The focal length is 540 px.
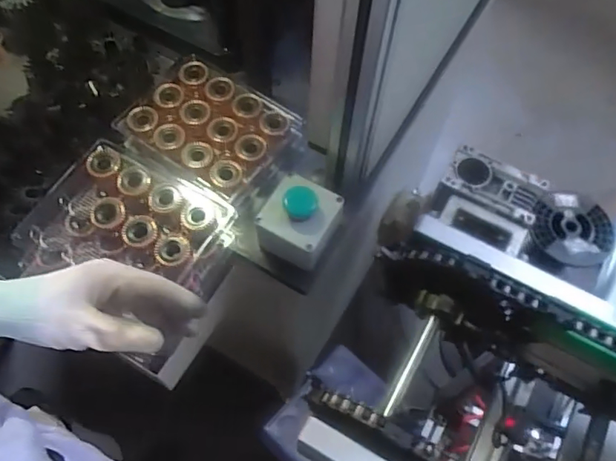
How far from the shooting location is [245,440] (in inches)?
45.55

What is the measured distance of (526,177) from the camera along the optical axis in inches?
27.34

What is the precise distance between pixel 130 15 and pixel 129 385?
758mm

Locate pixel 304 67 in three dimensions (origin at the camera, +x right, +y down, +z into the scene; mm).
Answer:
(-5, -234, 776)

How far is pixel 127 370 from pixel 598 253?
1154 millimetres

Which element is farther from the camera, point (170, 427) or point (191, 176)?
point (170, 427)

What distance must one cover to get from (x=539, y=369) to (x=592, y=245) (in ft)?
2.605

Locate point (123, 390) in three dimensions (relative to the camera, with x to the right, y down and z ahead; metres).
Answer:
(-0.395, 0.344, 1.158)

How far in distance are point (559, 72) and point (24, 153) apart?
78.81 inches

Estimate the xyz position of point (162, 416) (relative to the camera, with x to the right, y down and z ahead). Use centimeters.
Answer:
(-31.2, 39.9, 116.0)

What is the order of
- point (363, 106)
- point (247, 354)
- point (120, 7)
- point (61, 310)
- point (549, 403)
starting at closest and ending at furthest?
point (61, 310)
point (363, 106)
point (120, 7)
point (247, 354)
point (549, 403)

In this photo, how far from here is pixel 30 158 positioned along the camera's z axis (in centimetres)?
67.9

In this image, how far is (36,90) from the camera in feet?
2.273

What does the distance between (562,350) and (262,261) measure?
0.356 metres

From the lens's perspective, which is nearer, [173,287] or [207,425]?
[173,287]

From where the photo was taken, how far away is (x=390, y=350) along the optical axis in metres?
1.384

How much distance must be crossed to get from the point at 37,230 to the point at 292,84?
1.304 ft

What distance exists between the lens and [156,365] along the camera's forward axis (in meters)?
0.611

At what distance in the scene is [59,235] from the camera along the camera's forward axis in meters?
0.614

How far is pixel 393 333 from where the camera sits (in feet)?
4.524

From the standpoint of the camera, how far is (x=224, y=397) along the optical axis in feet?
3.865

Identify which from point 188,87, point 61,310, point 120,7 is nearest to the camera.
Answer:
point 61,310
